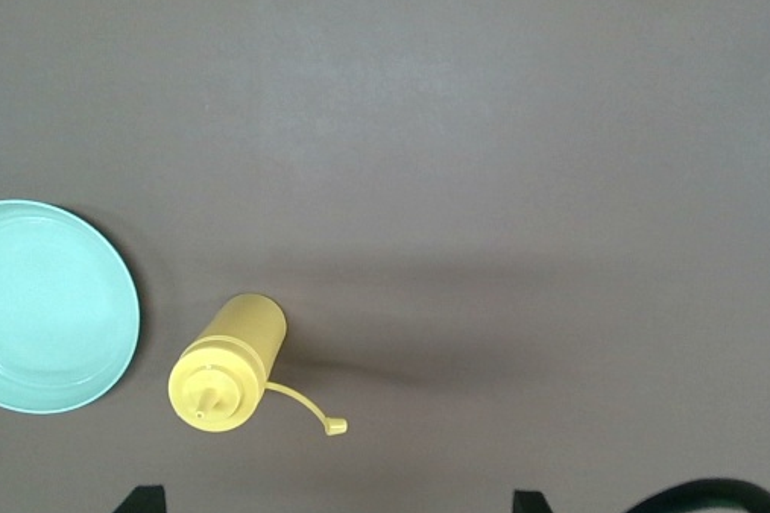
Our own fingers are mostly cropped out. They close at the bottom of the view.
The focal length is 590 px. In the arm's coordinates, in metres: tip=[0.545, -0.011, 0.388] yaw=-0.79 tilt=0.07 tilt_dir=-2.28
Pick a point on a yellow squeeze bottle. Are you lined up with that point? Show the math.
Yellow squeeze bottle: pixel (219, 381)
Spot straight below the gripper: (364, 276)
Gap right in the image: about -0.095 m
Gap up in the image: about -0.042 m
Image right, in the arm's axes = (cos(yaw), sin(yaw)) = (cos(-0.79), sin(-0.79)) = (0.704, -0.710)
Image up, in the arm's axes = (-sin(yaw), cos(yaw)) = (0.710, 0.704)
Move = gap right * image right + gap up * image up = -0.095 * (0.704, -0.710) + (-0.042) * (0.710, 0.704) = (-0.097, 0.038) m
Goal = tip + move = (0.545, -0.011) + (-0.097, 0.038) = (0.448, 0.027) m
Length of the move = sqrt((-0.097)^2 + 0.038^2) = 0.104 m
Lined up (within 0.02 m)? 0.104 >= 0.02, so no
